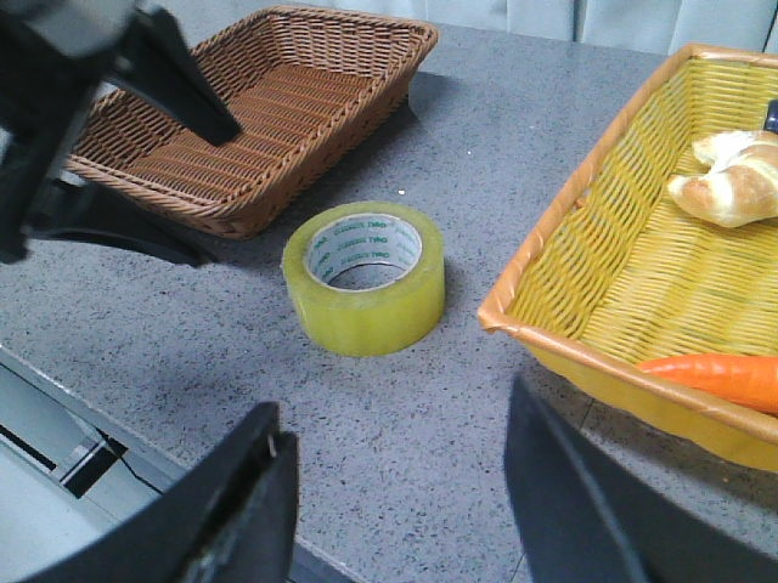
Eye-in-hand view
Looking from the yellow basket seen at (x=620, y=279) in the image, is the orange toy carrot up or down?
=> down
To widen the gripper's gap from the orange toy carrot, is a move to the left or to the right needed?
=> left
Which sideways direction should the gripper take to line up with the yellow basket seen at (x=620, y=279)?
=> right
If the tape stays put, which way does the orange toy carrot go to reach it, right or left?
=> left
